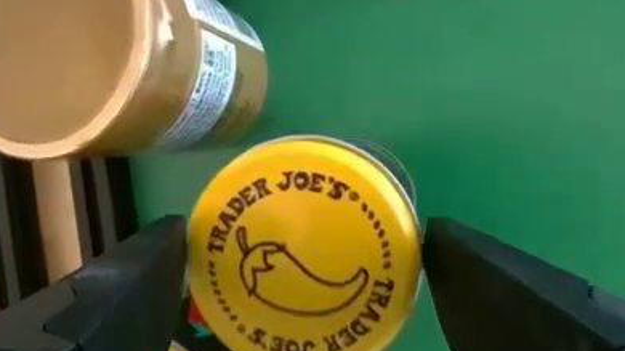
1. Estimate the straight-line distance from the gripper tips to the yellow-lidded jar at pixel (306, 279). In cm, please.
1.2
